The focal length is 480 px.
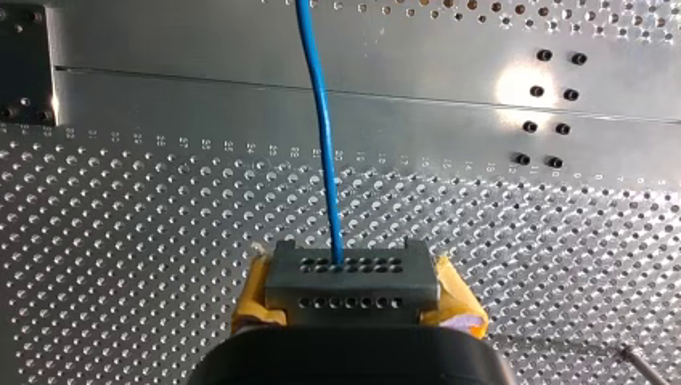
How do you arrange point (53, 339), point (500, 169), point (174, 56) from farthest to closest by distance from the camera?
point (53, 339), point (500, 169), point (174, 56)

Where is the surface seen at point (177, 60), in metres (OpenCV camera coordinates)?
(-0.141, -0.125, 0.414)

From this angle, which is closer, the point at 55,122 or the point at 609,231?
the point at 55,122

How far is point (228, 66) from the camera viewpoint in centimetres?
41.5

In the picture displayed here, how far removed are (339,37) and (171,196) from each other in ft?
0.690

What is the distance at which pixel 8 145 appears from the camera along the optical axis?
0.435m

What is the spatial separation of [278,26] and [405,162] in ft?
0.529

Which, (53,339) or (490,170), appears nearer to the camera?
(490,170)

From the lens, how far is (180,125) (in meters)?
0.431

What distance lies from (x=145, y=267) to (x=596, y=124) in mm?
441

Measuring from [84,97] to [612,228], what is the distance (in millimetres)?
497

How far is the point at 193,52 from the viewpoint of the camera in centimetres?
41.1

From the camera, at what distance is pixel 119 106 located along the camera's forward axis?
0.425m

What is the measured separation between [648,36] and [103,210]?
0.506 metres

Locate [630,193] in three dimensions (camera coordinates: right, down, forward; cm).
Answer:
(26.8, -1.2, 45.2)

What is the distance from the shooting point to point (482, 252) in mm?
470

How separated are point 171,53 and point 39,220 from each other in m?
0.204

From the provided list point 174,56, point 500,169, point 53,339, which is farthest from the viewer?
point 53,339

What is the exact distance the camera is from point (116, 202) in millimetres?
452

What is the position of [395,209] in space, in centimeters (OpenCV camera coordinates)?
(5.1, 0.3, 45.8)

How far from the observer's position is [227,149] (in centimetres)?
43.7

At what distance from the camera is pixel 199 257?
0.469 meters
